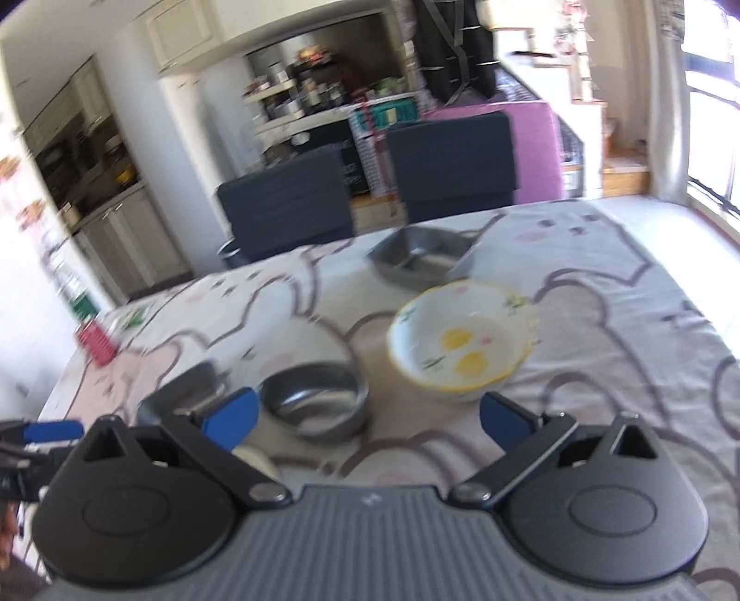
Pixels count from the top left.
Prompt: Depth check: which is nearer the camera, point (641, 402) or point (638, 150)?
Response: point (641, 402)

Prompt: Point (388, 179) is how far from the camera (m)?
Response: 1.97 m

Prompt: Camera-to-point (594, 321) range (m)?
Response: 0.33 m

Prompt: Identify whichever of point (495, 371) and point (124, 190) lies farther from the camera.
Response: point (124, 190)

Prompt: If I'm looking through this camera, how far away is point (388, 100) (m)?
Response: 1.64 m

